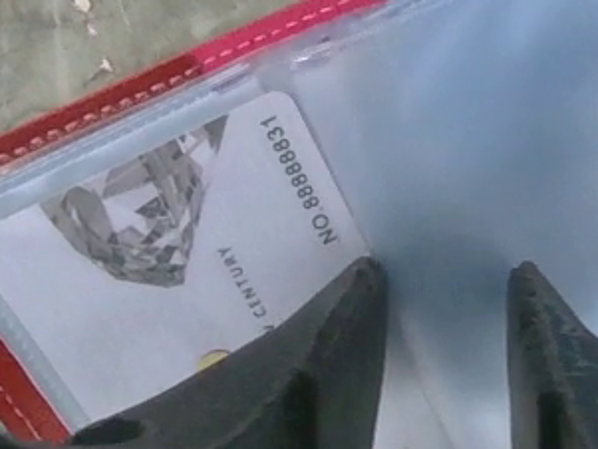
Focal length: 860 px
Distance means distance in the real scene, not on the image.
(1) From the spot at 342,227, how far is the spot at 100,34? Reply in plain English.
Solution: Close to 5.0 cm.
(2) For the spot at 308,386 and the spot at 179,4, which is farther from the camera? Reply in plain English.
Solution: The spot at 179,4, I'd say.
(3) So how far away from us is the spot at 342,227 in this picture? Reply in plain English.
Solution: 14.8 cm from the camera.
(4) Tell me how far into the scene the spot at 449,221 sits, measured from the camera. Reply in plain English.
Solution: It's roughly 14.9 cm from the lens.
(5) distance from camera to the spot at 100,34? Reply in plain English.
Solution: Its depth is about 14.6 cm.
